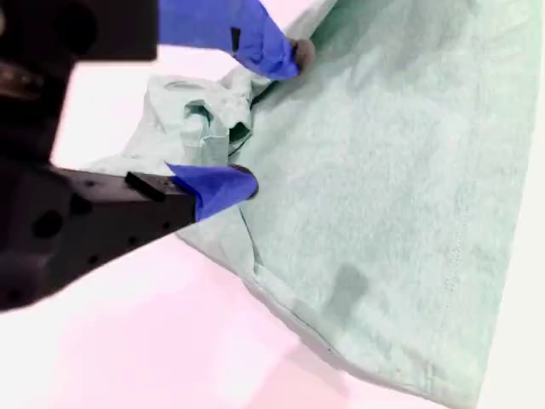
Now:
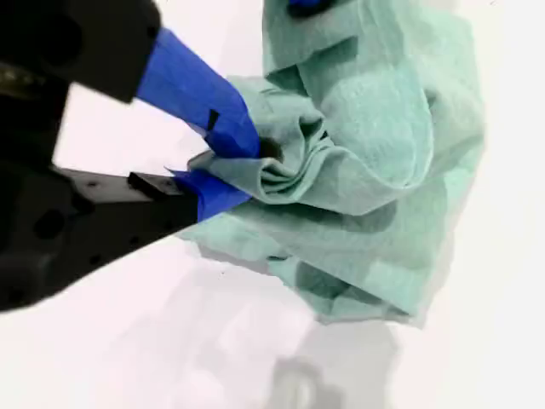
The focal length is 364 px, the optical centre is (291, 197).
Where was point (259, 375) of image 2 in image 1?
[194, 340]
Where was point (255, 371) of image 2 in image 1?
[192, 336]
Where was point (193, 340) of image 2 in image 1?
[143, 306]
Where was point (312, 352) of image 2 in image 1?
[249, 321]
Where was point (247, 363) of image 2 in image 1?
[186, 329]
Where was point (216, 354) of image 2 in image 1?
[160, 320]
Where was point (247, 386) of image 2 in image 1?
[179, 350]
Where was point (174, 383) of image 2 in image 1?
[110, 346]
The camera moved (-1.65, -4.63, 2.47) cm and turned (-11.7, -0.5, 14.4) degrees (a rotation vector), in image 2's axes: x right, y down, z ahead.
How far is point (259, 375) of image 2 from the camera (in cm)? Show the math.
Match in image 1: (194, 340)
Lens distortion: too large to triangulate
Depth by eye ≈ 18.9 cm
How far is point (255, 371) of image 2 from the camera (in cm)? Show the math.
Match in image 1: (192, 336)
Lens distortion: too large to triangulate
Depth by eye ≈ 19.0 cm
